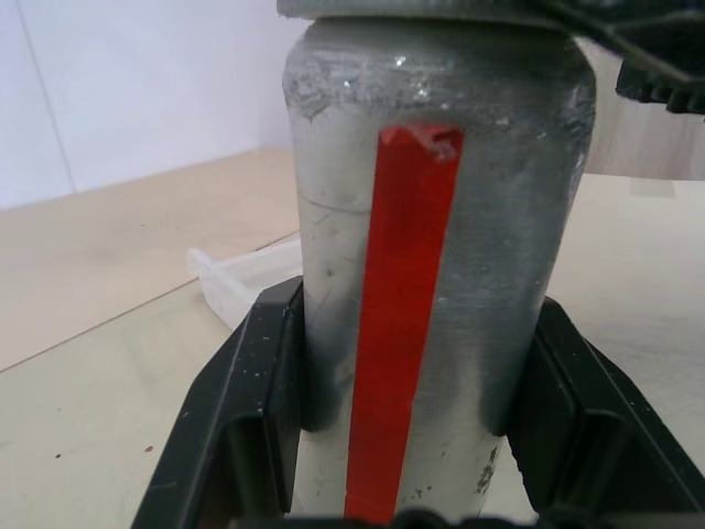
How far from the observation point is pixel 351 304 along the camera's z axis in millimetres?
65

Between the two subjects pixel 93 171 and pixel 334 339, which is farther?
pixel 93 171

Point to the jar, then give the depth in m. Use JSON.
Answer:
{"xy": [435, 265], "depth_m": 0.059}

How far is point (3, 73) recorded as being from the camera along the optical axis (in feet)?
1.674

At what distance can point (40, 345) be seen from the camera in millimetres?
256

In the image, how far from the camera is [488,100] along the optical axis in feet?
0.177

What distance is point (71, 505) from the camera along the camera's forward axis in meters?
0.157

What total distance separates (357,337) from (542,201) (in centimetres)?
3.3

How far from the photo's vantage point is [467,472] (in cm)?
8.1

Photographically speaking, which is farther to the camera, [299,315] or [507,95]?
[299,315]

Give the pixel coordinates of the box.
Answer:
(238,280)

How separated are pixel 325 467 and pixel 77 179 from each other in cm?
66.0

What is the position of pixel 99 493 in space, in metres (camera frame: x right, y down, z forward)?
(-0.096, 0.085, 0.162)

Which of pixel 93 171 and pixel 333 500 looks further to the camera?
pixel 93 171

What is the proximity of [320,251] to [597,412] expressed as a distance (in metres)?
0.046

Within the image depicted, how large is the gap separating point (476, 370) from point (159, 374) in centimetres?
20.3

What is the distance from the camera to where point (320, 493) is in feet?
0.288

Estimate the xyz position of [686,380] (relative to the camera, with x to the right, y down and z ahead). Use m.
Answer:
(0.164, 0.055, 0.212)

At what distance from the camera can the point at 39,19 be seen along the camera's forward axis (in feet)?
1.736
